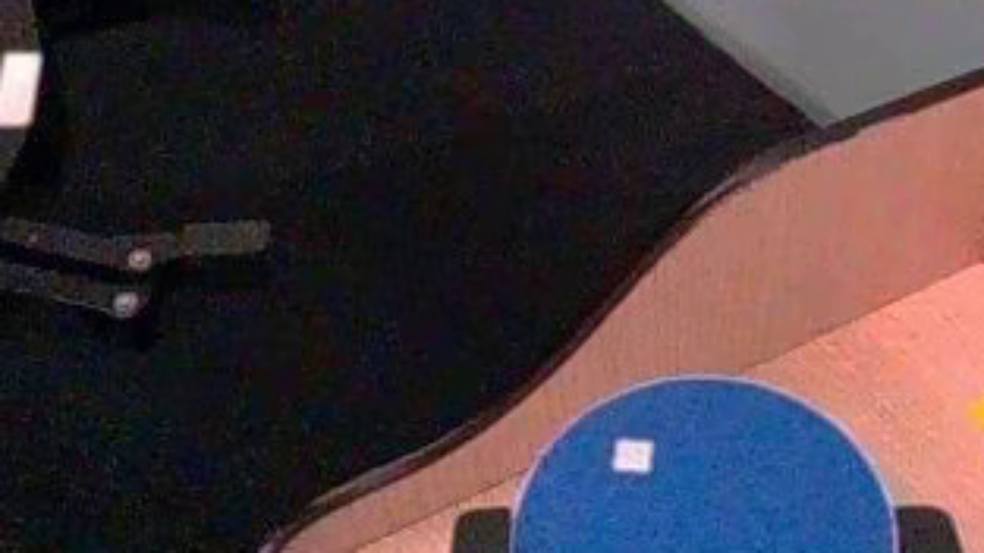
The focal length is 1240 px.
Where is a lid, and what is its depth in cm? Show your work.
Pixel: (705, 551)
Opposite edges: (510, 549), (897, 549)
Span in the image = 897 − 510 = 387 px
Actual span ≈ 4.6 cm
Distance from the camera = focal length × actual span / span in the image = 1240 × 4.6 / 387 = 14.7 cm
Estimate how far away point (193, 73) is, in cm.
53.6
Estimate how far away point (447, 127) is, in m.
0.502
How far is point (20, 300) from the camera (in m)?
0.254
